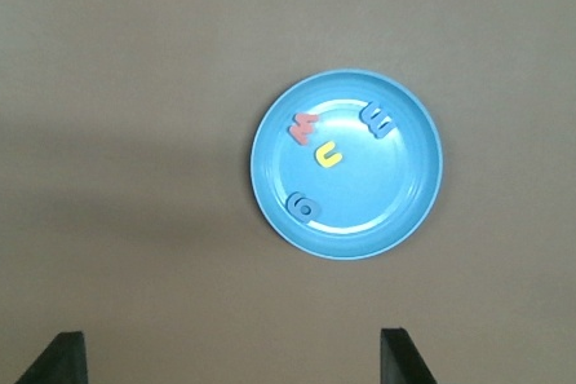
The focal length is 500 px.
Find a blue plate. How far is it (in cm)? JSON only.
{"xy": [346, 158], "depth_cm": 53.5}
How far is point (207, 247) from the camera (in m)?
0.549
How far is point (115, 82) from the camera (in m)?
0.533
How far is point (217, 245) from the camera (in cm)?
54.9
